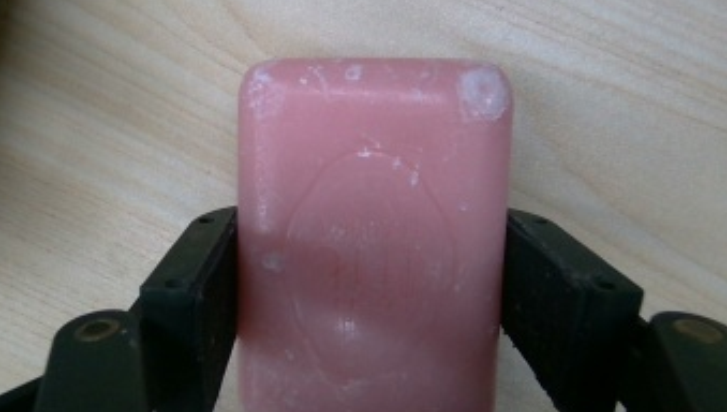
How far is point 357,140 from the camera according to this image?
7.2 cm

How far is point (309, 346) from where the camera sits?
7.5cm

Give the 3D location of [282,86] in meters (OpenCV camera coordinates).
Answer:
(-0.013, -0.019, 0.074)

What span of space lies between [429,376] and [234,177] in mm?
67

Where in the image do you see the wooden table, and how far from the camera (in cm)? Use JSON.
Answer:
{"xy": [625, 52], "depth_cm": 11.1}

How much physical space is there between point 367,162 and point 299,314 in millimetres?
27

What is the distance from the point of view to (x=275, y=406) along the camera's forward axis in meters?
0.077

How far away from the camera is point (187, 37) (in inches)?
4.37

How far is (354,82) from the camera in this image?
7.3 centimetres

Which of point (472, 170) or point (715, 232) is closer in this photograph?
point (472, 170)

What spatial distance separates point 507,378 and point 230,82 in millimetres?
100

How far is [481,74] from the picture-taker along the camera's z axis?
7.4 centimetres

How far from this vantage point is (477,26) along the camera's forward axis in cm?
11.1

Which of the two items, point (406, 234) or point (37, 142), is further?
point (37, 142)

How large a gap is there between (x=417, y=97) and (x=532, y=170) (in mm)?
53

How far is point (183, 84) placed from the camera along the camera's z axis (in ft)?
0.368

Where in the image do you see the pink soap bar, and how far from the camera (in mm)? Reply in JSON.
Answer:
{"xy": [372, 245], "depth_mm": 73}

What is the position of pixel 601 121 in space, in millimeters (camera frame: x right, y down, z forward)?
(55, -20, 113)
